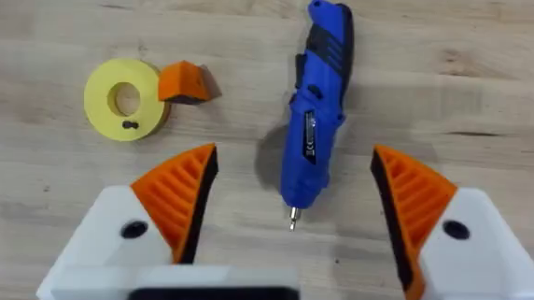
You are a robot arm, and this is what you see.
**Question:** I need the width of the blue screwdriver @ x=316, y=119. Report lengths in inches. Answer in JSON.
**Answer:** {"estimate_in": 2.2}

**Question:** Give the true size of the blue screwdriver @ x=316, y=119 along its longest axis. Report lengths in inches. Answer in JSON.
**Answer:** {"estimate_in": 7.8}

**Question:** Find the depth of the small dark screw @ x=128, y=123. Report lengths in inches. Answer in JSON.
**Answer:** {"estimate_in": 14.1}

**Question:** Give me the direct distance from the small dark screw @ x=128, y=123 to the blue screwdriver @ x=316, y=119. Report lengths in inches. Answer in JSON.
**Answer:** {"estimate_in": 7.8}

